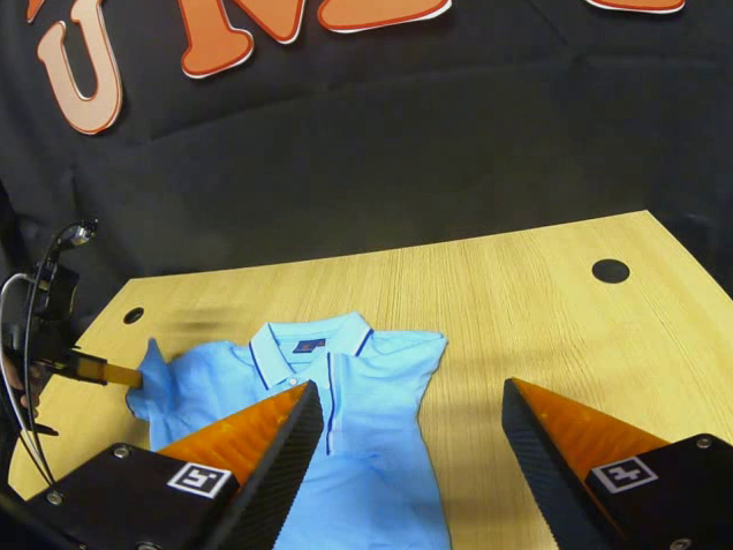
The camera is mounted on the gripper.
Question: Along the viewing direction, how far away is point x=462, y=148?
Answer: 423 mm.

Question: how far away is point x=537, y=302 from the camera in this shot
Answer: 405 mm.

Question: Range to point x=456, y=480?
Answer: 264 mm.

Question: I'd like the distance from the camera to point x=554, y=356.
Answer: 337 mm.

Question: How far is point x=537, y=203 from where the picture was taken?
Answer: 477 mm.

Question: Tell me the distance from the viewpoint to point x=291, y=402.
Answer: 135 mm.

